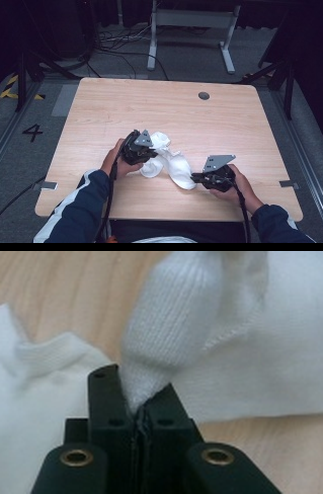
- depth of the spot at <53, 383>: 16.4 centimetres.
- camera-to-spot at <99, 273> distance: 20.3 centimetres.
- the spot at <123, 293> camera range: 19.7 centimetres.
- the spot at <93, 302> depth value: 19.2 centimetres.
